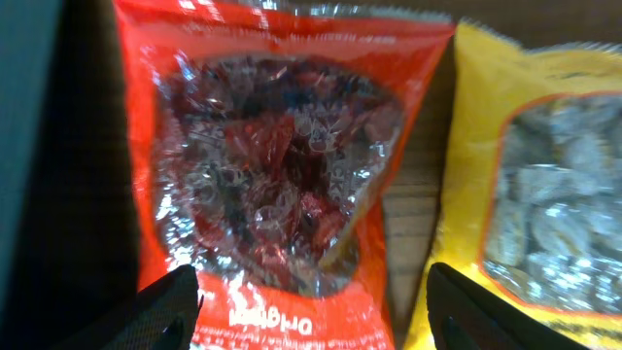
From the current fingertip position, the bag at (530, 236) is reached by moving 7.7 centimetres to the right, 0.6 centimetres up and 1.9 centimetres forward.
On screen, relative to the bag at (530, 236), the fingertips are lower.
